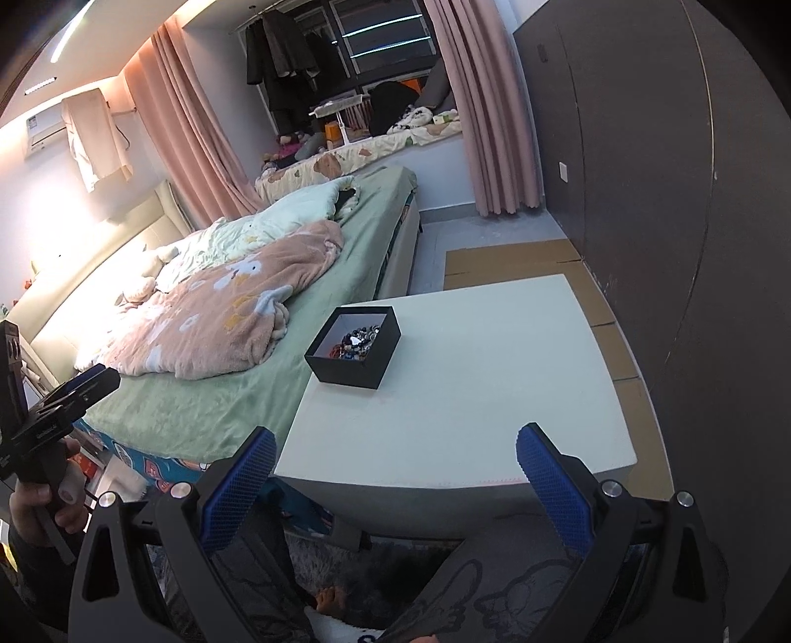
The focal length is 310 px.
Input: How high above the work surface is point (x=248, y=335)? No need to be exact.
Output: approximately 0.05m
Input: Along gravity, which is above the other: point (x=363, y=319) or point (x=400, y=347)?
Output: point (x=363, y=319)
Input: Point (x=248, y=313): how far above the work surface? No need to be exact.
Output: approximately 0.08m
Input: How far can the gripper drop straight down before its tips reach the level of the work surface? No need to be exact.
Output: approximately 0.21m
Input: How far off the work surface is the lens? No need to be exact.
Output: approximately 0.31m
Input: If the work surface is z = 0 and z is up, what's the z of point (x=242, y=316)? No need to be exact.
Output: approximately 0.08m
